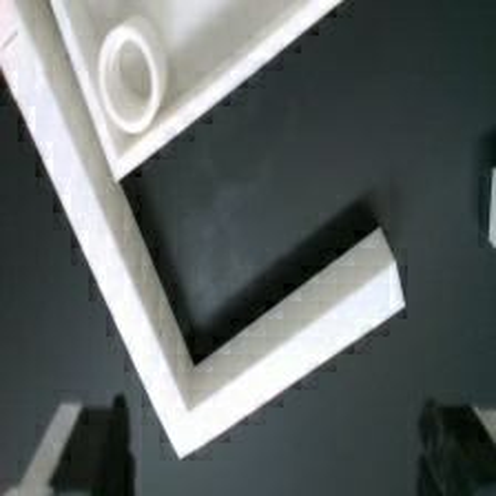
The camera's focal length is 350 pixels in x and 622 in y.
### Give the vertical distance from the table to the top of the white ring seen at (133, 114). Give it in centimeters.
3

